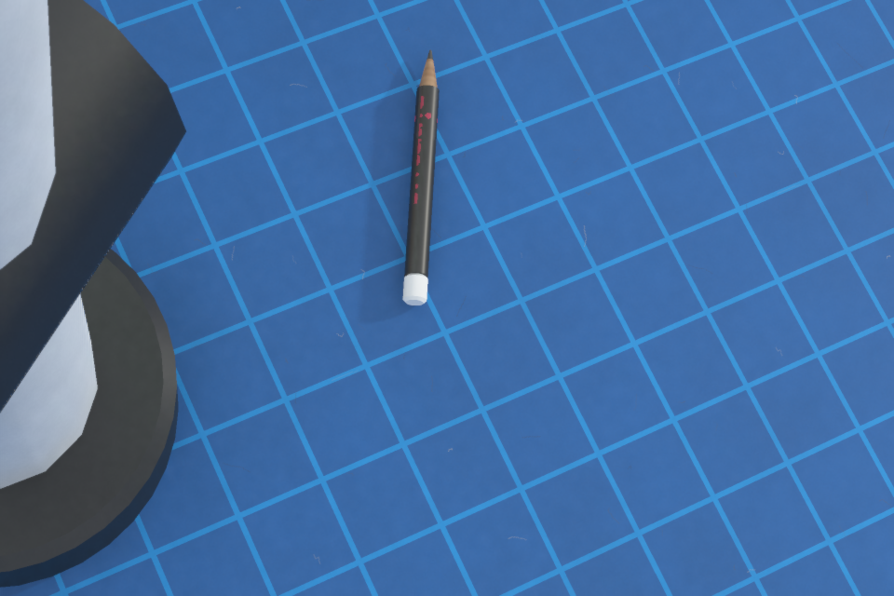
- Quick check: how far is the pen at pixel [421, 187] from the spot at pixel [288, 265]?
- Around 2.1 inches
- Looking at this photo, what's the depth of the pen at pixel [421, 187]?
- Around 22.0 inches
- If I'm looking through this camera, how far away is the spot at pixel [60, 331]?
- Around 16.0 inches
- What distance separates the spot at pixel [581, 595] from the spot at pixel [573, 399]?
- Around 2.6 inches
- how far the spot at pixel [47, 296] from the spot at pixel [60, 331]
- Around 2.5 inches
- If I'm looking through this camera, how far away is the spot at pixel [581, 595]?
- Around 20.9 inches
